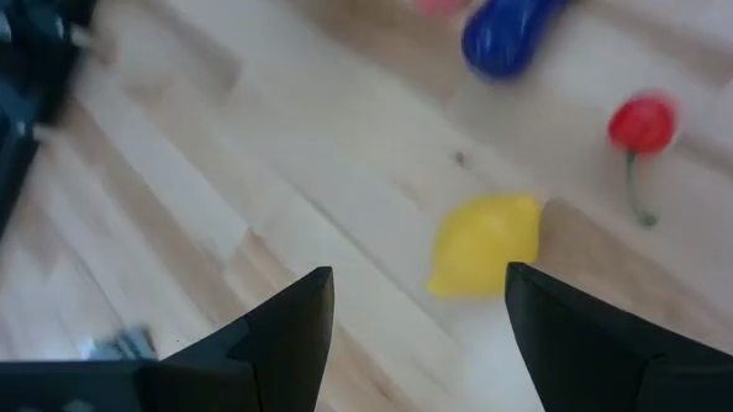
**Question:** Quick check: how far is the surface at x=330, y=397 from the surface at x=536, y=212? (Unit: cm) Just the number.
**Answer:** 16.9

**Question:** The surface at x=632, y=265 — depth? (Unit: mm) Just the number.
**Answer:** 174

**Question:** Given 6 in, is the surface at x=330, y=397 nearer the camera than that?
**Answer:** No

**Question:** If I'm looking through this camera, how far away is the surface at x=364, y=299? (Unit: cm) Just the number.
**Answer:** 23.9

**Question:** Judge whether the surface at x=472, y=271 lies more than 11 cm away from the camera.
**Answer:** Yes

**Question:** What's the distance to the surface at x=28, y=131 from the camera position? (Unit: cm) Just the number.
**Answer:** 41.3

